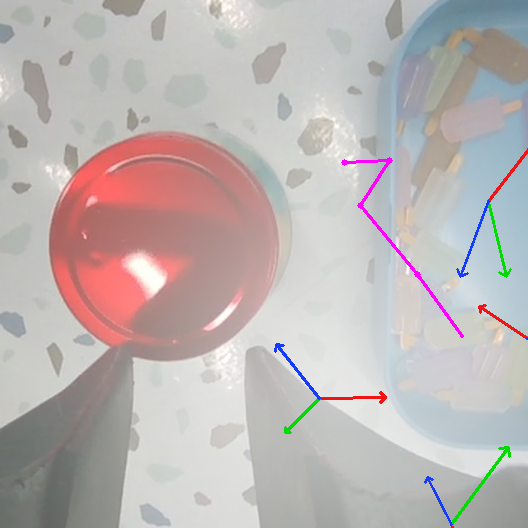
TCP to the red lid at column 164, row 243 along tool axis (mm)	26
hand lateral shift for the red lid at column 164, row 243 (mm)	left 6
